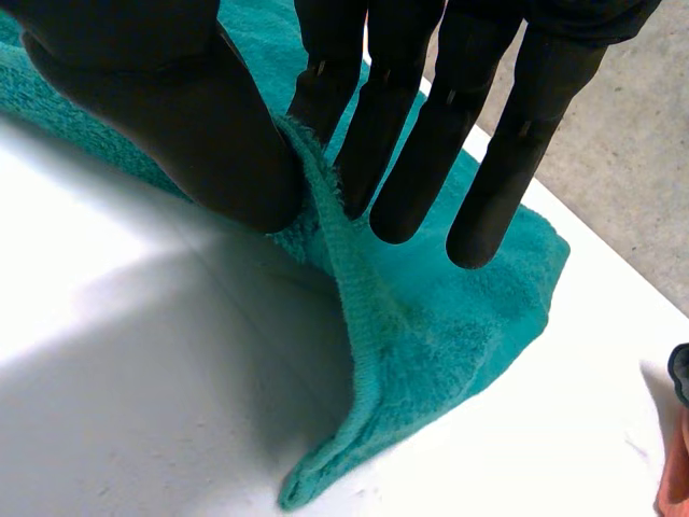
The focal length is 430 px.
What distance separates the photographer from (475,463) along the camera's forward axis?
0.553 ft

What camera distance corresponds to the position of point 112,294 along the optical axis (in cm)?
13.4

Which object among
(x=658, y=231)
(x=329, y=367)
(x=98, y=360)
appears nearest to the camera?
(x=98, y=360)

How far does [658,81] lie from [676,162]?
0.320 ft

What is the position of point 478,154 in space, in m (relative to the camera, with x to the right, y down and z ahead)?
(0.162, -0.119, 0.500)

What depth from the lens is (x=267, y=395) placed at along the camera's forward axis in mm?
139

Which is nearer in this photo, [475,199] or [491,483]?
[475,199]

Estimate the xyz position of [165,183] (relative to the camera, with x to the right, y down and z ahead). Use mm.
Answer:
(-73, -30, 176)

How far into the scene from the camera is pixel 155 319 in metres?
0.14

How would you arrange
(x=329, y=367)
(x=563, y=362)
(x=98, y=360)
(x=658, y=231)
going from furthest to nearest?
(x=658, y=231) > (x=563, y=362) > (x=329, y=367) > (x=98, y=360)

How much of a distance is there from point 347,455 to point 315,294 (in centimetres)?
6.9

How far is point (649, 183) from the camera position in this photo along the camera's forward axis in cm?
52.2

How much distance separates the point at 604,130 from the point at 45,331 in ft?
2.02

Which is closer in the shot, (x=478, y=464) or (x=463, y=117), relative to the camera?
(x=463, y=117)

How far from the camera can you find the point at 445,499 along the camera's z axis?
5.89 inches

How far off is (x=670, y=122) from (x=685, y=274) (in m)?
0.19

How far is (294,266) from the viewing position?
187 millimetres

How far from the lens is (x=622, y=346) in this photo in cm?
33.7

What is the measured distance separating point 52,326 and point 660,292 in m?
0.66

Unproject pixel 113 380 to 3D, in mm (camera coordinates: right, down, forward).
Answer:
(-63, 35, 117)

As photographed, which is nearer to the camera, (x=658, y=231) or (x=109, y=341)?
(x=109, y=341)

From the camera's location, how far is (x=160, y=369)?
12.6 cm

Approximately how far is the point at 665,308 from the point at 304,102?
0.55 meters
